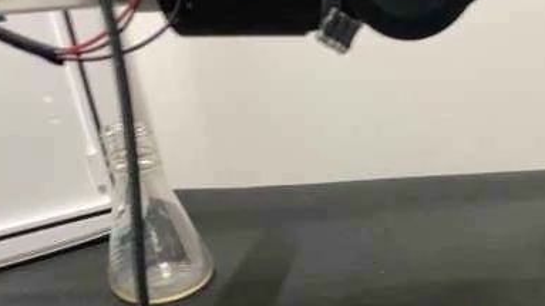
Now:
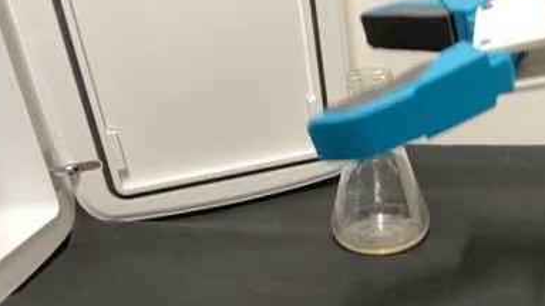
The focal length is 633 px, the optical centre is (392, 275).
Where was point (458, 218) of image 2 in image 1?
[249, 259]
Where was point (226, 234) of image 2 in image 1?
[0, 298]
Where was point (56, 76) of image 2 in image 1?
out of view
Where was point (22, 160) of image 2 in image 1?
out of view
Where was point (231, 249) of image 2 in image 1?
out of view
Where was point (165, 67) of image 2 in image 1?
out of view
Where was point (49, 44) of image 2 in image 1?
out of view
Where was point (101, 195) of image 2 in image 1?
out of view
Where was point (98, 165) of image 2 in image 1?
out of view
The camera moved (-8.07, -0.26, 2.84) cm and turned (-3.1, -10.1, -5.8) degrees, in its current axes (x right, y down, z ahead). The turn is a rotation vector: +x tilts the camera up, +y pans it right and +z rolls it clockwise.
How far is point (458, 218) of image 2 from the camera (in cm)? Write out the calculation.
Same point in image 1: (249, 259)
Lens distortion: small
Corrected for the turn = (249, 259) rotated by (3.1, 10.1, 5.8) degrees = (366, 217)
Parallax in x = 366 - 458 = -92 px
Pixels from centre = 366 - 392 = -26 px
Depth = (focal length · move right - pixels from centre · move ahead) / parallax = (633 · (-8.07) - (-26) · 2.84) / (-92) = (-5108.31 - (-73.84)) / (-92) = -5034.47 / (-92) = 54.7 cm
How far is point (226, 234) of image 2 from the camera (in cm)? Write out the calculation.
Same point in image 1: (0, 298)
Lens distortion: too large to triangulate
Depth by eye ≈ 55.6 cm
